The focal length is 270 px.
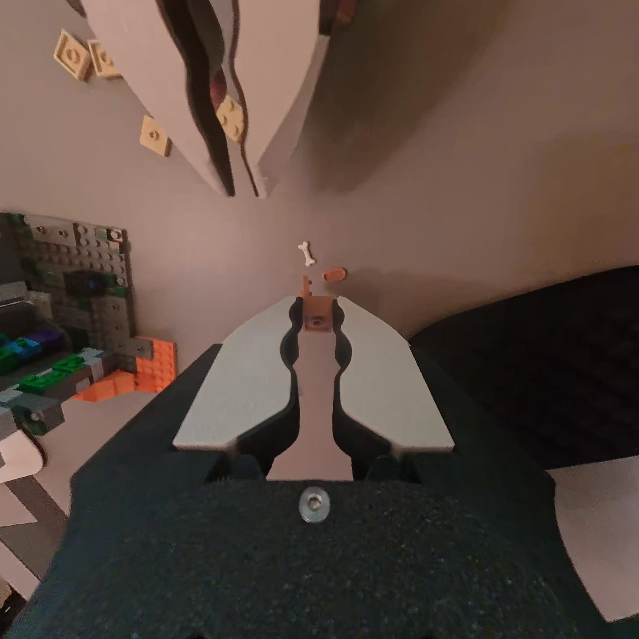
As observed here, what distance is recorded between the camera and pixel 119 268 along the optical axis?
19.0 centimetres

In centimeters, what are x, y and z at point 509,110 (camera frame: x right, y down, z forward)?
(9.7, -10.7, 13.8)

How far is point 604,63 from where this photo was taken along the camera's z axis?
0.418ft

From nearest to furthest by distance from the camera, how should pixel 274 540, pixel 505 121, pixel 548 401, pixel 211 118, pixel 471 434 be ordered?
1. pixel 274 540
2. pixel 471 434
3. pixel 211 118
4. pixel 505 121
5. pixel 548 401

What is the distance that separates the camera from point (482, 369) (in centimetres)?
16.8

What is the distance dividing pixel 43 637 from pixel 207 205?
0.601 feet

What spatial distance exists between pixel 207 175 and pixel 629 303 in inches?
8.63

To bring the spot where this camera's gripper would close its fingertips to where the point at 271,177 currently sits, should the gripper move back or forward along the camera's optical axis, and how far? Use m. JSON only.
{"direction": "back", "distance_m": 0.038}

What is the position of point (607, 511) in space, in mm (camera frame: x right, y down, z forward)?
(230, 154, 215)

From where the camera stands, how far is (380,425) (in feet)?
0.221

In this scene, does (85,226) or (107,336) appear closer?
(85,226)

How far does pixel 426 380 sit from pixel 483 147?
0.140 metres

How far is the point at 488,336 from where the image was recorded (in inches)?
6.32

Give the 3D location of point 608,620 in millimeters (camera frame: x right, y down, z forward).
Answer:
(276, 287, 256)

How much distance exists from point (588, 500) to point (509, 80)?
0.300 m

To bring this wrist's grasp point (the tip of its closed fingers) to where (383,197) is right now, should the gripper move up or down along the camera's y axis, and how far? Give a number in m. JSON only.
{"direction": "up", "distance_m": 0.063}

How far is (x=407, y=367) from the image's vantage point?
0.085m

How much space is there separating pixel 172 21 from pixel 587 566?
439mm

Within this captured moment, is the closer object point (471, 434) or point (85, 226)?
point (471, 434)

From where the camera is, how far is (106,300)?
0.199m

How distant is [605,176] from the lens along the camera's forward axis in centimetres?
14.2

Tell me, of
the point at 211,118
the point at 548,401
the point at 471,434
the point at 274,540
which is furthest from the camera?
the point at 548,401

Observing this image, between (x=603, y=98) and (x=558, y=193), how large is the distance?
0.043 m

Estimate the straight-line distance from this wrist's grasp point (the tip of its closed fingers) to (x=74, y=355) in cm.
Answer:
18.9

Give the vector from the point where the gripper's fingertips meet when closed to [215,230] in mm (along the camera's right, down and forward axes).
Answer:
(-67, -50, 34)

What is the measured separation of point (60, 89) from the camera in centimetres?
16.0

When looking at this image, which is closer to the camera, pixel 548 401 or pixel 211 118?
pixel 211 118
